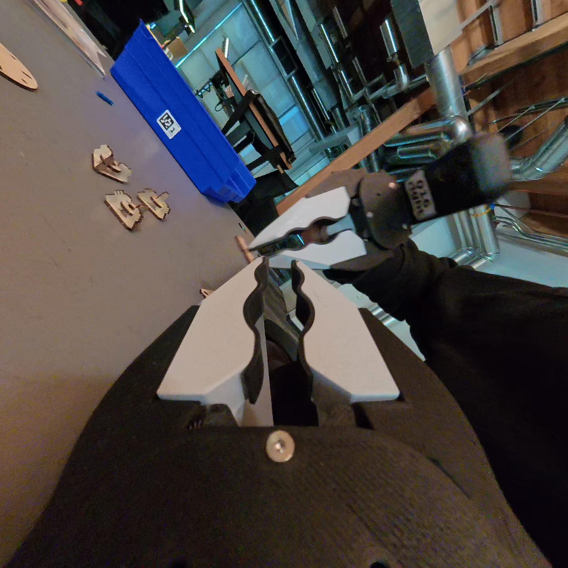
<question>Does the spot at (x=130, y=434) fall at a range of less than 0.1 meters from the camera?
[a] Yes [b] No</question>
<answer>[a]</answer>
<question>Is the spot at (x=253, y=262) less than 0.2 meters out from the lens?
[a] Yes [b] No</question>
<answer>[a]</answer>
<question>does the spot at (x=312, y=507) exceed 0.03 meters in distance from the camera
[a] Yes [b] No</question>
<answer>[a]</answer>
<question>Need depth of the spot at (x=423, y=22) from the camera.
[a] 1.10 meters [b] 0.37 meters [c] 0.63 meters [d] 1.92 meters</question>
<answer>[d]</answer>
